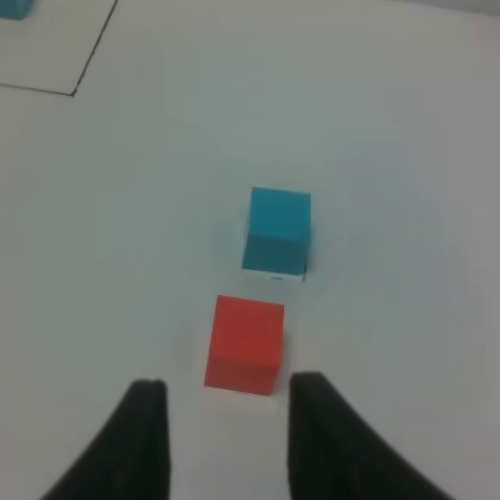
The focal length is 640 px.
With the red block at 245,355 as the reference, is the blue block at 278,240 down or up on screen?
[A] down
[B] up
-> [B] up
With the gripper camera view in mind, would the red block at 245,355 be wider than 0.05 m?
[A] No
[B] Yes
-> [A] No
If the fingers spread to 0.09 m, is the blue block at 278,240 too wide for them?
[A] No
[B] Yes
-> [A] No
